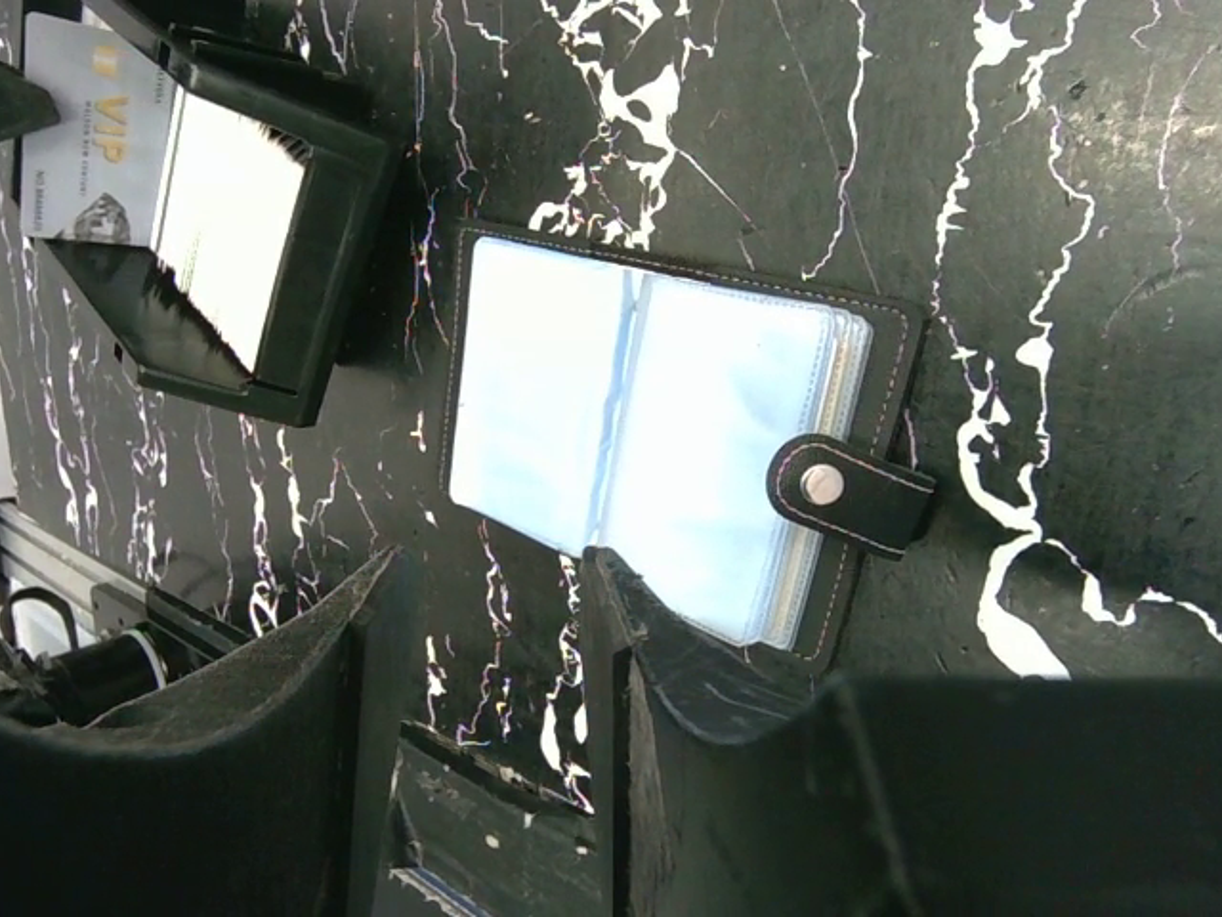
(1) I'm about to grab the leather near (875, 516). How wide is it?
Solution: 0.021 m
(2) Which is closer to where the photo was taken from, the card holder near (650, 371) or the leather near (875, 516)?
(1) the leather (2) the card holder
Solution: 1
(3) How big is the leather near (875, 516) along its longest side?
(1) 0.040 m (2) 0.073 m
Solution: 1
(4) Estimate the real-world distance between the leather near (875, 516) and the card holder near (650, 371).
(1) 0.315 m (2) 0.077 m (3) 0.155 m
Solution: 2
